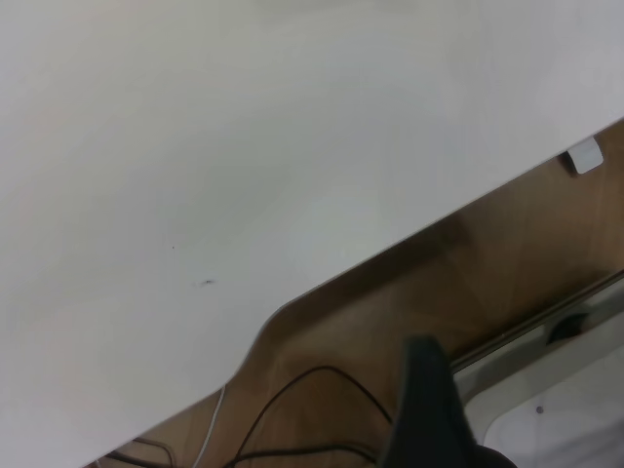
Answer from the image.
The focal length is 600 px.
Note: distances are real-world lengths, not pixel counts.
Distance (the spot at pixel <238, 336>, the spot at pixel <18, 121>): 0.20 meters
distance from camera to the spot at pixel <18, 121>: 0.39 meters
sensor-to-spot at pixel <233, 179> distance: 0.39 meters
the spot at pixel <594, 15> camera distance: 0.41 meters
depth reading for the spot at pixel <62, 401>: 0.35 meters
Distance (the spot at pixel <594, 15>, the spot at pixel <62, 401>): 0.42 meters
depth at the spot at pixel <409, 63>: 0.40 meters
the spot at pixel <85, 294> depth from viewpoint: 0.37 meters
